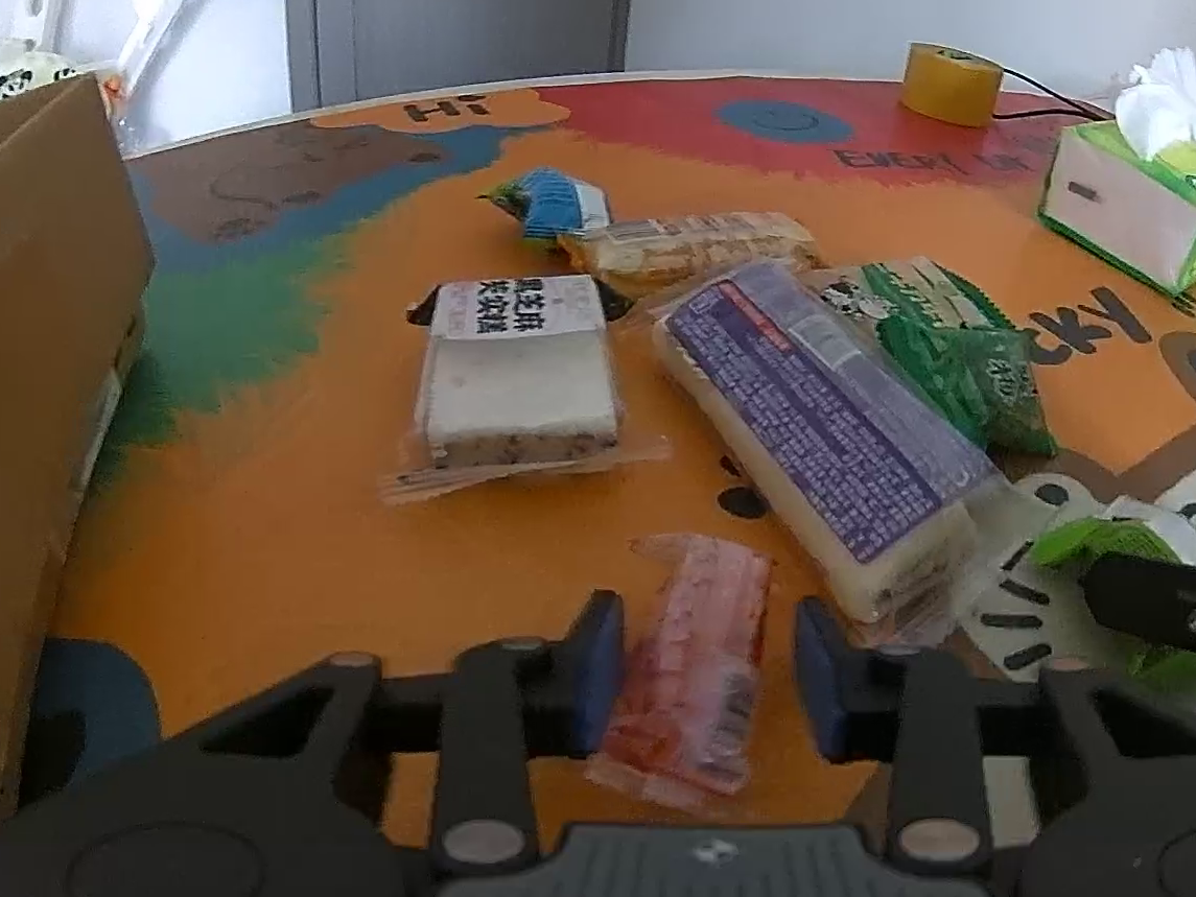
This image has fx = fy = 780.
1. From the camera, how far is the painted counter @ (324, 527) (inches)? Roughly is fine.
7
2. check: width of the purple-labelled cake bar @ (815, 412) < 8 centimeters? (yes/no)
Yes
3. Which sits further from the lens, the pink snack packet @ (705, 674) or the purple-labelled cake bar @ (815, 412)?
purple-labelled cake bar
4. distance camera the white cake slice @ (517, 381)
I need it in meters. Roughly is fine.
0.20
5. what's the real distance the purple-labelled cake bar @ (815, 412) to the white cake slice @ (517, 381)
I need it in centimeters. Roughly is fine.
8
